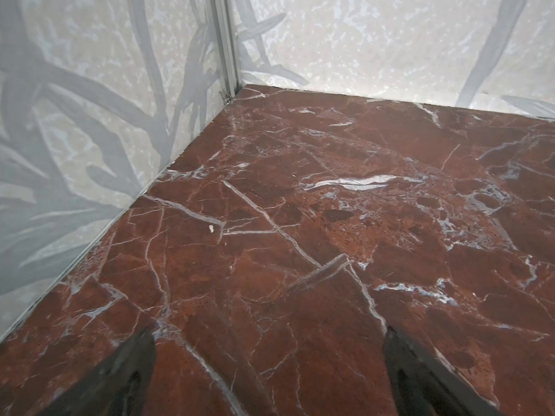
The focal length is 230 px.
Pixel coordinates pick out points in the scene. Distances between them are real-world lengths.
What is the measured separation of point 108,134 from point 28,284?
165 mm

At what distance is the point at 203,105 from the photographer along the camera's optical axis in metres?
0.41

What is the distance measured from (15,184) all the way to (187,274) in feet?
0.57

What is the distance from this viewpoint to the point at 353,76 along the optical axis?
15.50 inches

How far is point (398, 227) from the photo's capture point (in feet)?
0.70

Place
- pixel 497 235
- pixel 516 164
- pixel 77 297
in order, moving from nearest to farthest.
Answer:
1. pixel 77 297
2. pixel 497 235
3. pixel 516 164

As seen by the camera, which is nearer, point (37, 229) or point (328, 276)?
point (328, 276)

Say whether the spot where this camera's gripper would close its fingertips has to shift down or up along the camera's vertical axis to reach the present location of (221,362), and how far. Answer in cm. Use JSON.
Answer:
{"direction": "down", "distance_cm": 4.5}

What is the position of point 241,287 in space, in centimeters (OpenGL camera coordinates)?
(-2.8, -5.9, -18.3)

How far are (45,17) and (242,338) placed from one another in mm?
301

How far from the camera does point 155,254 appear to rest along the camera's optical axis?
0.669 feet

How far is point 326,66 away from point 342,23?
0.194 feet

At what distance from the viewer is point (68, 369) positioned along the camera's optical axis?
0.493 feet

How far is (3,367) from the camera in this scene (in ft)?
0.50

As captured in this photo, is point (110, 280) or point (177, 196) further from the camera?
point (177, 196)

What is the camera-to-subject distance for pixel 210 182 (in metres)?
0.26

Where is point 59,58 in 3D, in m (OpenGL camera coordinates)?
(-0.204, 0.131, -0.209)

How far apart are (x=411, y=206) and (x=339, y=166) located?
0.271 ft

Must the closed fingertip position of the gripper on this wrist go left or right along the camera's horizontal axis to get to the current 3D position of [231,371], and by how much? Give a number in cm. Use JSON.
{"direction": "left", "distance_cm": 2.6}

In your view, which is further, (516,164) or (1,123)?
(516,164)

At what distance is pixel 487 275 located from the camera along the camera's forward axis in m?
0.18

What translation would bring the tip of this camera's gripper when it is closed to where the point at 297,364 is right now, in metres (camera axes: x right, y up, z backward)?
(0.016, -0.044, -0.055)

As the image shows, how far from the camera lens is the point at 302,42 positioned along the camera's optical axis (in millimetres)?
383

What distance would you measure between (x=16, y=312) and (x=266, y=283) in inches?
9.87

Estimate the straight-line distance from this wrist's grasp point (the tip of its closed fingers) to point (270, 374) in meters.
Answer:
0.07

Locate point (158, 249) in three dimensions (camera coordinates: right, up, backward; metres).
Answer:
(-0.108, -0.035, -0.207)

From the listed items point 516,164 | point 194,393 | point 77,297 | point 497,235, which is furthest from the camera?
point 516,164
